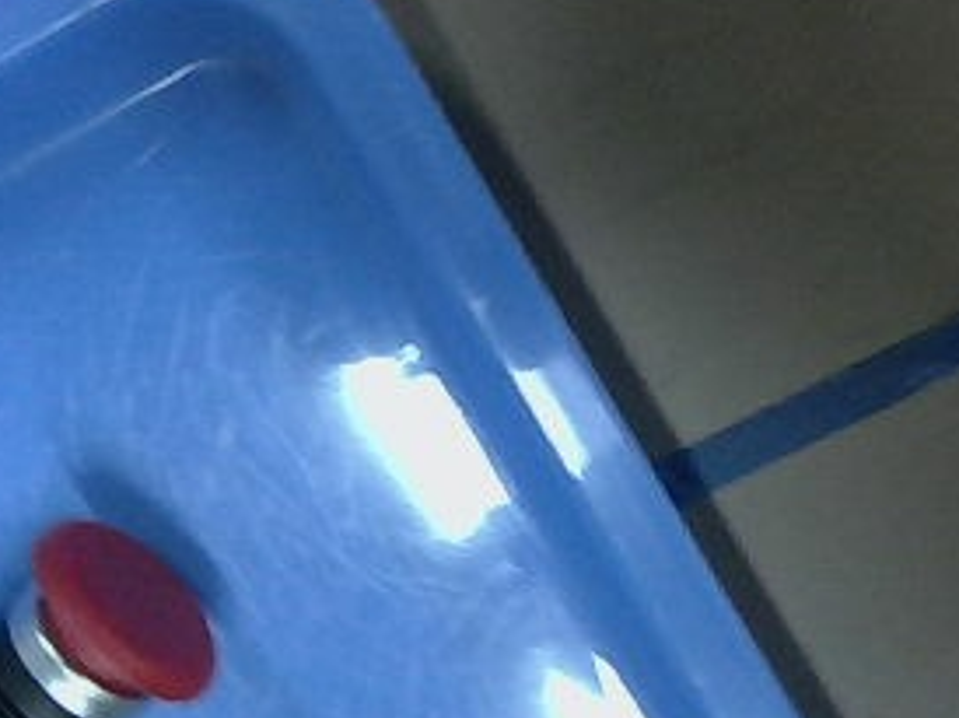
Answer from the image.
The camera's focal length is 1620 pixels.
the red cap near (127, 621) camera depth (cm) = 27.5
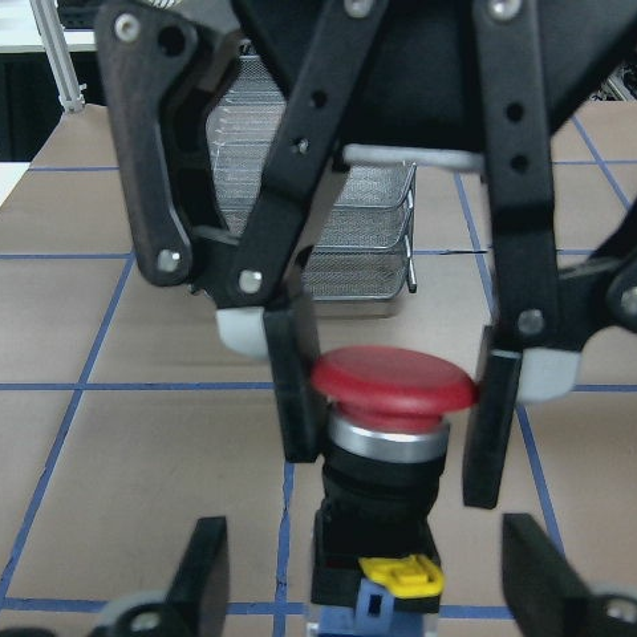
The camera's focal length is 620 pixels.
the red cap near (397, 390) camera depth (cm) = 13.9
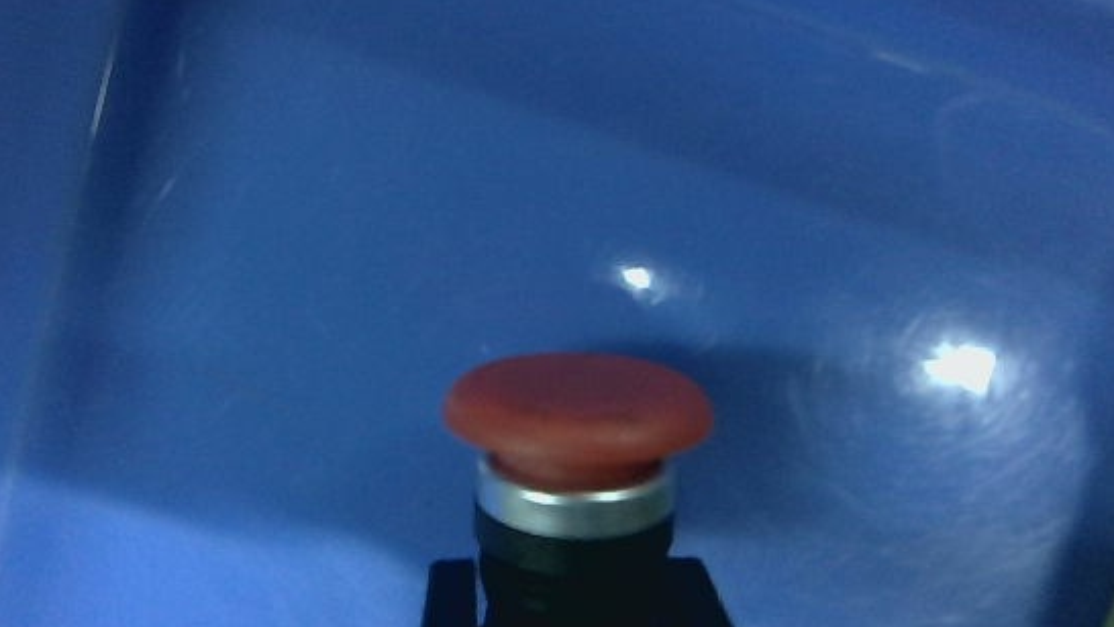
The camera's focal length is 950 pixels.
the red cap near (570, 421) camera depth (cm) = 12.7
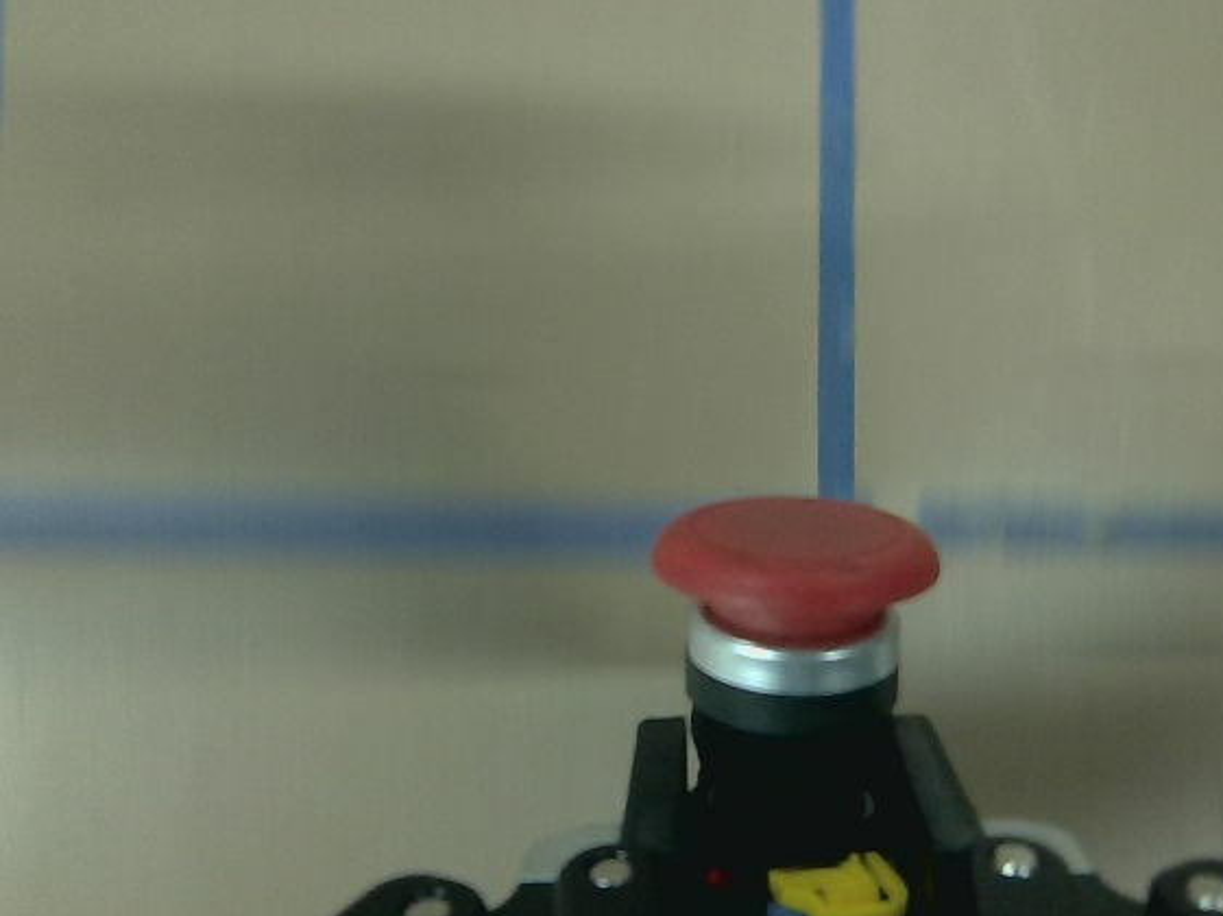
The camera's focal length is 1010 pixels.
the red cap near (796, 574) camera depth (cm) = 12.6
